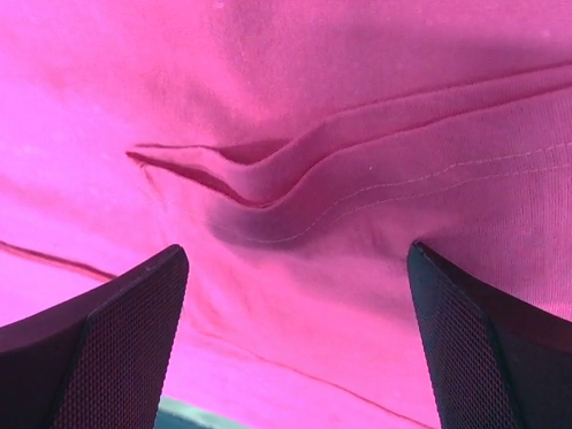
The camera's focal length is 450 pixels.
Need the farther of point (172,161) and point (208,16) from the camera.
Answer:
Point (172,161), by depth.
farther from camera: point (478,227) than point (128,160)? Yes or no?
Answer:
no
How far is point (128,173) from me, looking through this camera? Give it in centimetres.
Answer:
About 17.5 centimetres.
